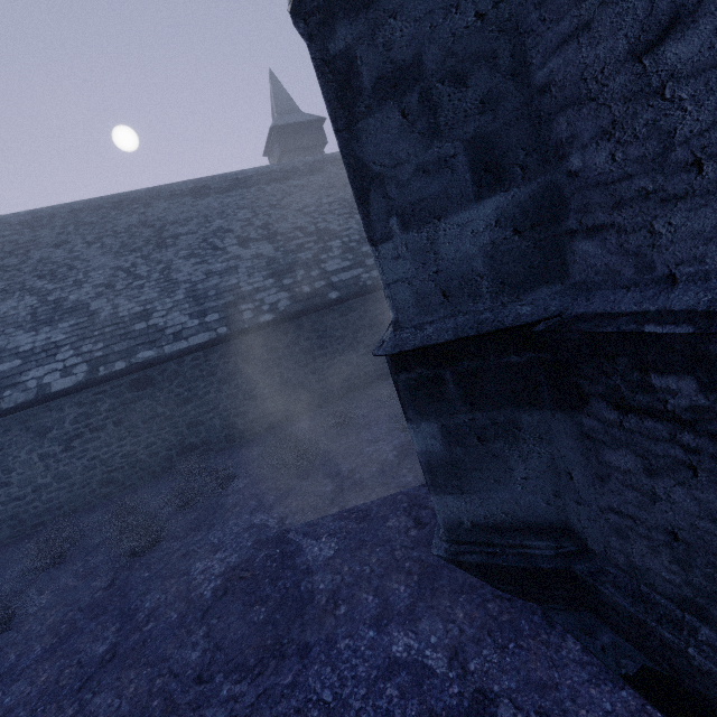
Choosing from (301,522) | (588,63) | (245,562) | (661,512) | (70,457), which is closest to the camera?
(588,63)

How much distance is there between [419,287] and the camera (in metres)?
2.87

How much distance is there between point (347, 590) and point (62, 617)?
426 centimetres

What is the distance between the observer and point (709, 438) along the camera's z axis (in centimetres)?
177

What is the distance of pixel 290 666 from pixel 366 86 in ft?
15.9

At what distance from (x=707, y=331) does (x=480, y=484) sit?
1997 mm

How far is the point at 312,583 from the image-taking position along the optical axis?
415 centimetres

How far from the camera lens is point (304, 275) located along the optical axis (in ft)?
35.7

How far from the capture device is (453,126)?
7.97 feet

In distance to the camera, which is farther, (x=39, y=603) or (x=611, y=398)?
(x=39, y=603)

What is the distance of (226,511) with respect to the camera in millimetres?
6391

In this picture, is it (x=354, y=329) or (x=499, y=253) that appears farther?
(x=354, y=329)

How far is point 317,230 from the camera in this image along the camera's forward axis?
12547mm

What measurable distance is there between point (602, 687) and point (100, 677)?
4746 millimetres

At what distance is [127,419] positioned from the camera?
8797 millimetres

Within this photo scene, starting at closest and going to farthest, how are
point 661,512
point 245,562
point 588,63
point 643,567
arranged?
1. point 588,63
2. point 661,512
3. point 643,567
4. point 245,562

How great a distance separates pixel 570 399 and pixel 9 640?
7501 millimetres

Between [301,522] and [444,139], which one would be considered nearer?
[444,139]

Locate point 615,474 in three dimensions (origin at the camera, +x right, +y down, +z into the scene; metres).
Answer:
(1.67, 0.75, 2.33)

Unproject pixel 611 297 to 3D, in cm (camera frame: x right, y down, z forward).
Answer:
(152, -37, 215)

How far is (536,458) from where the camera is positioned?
2844mm

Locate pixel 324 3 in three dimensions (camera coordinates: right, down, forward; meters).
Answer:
(-0.24, -2.45, 2.47)

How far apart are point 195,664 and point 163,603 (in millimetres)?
1345
